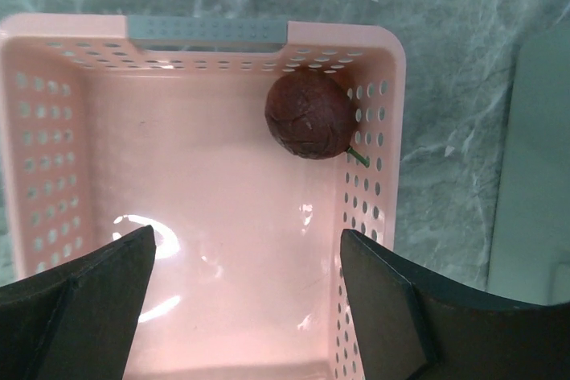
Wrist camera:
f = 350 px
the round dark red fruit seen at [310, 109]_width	6 cm.
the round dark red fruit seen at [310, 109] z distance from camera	21 cm.
